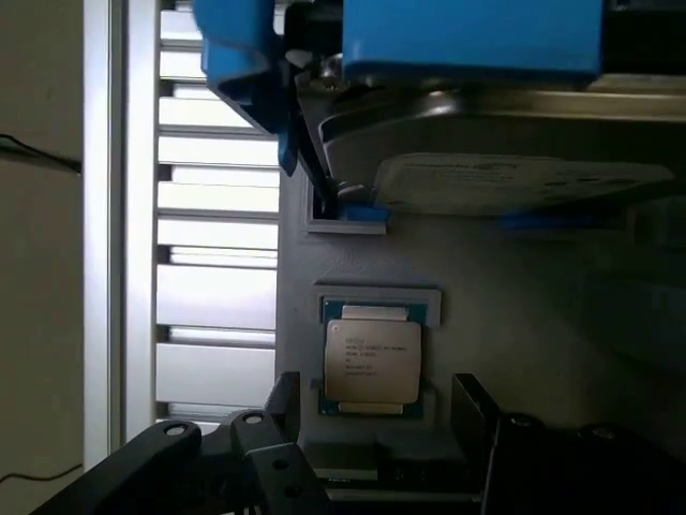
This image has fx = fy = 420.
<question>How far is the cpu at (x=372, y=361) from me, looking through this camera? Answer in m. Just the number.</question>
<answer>0.181</answer>
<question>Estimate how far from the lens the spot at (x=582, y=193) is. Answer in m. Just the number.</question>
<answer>0.111</answer>
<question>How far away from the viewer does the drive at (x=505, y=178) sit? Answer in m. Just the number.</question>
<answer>0.094</answer>
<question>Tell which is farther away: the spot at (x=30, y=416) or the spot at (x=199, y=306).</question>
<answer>spot at (x=30, y=416)</answer>
